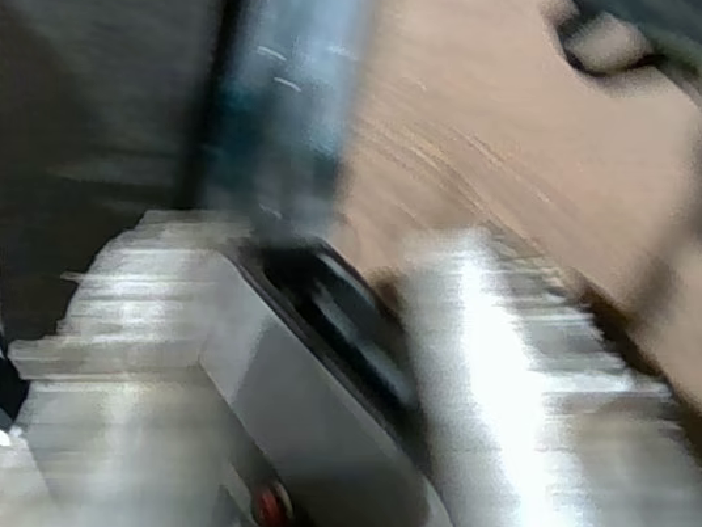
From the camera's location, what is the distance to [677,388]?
0.58m

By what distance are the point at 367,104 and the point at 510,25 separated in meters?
0.18

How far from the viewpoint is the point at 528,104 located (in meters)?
0.66

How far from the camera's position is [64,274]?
2.782 ft

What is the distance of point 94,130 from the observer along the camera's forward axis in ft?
2.61

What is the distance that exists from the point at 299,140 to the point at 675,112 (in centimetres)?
38.3

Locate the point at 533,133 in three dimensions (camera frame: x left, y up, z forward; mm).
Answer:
(-135, 97, 659)

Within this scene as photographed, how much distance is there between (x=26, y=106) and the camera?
743 mm

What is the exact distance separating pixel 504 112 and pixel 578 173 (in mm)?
85

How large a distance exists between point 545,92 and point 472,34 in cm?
8.9

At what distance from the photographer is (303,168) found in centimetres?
86.0

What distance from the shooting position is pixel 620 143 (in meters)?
0.60

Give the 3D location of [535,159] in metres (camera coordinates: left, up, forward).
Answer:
(-0.136, 0.078, 0.661)

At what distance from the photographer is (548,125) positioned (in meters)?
0.65

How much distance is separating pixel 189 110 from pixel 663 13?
1.761 feet

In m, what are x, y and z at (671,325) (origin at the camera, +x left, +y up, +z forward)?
(-0.210, -0.042, 0.586)

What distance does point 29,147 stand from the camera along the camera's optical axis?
0.77 m
